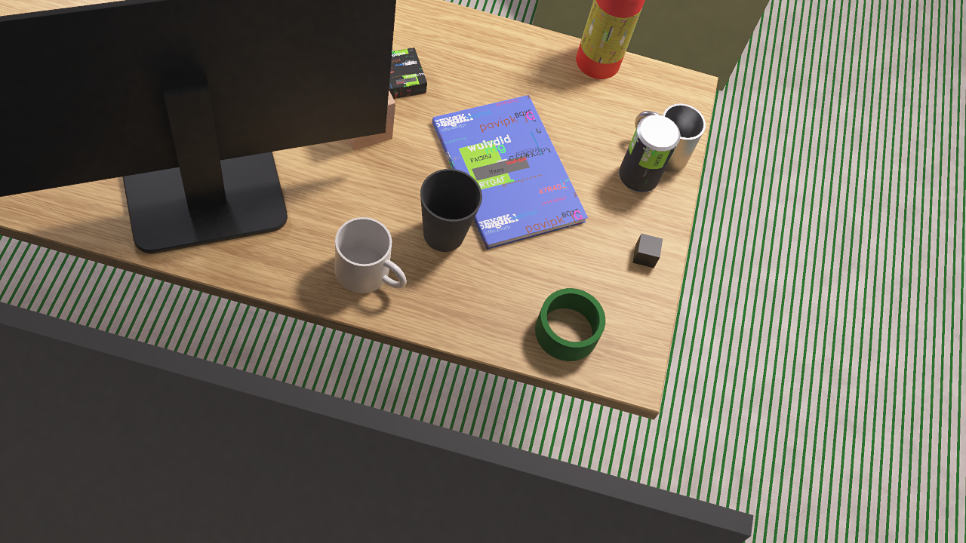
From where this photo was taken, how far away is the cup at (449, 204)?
About 1.59 m
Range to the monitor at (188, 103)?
About 1.34 m
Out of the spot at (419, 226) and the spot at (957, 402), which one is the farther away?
The spot at (957, 402)
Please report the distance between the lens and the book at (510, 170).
About 1.65 m
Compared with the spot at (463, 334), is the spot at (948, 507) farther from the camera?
Yes
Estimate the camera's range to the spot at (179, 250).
About 1.53 m
